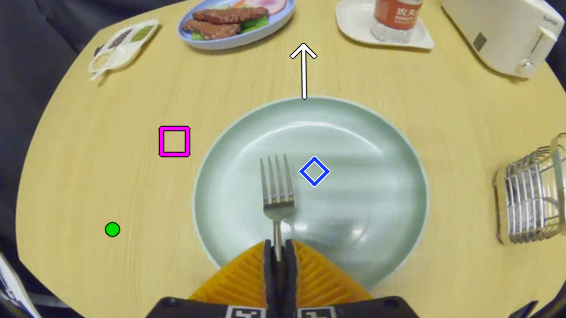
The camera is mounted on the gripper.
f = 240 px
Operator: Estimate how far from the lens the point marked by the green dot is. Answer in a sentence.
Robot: The depth is 23.1 cm.
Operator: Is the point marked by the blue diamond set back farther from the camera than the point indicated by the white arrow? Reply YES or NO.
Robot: NO.
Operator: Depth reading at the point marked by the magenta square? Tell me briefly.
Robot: Maybe 26.8 cm.
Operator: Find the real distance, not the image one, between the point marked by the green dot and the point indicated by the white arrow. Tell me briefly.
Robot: roughly 38.7 cm
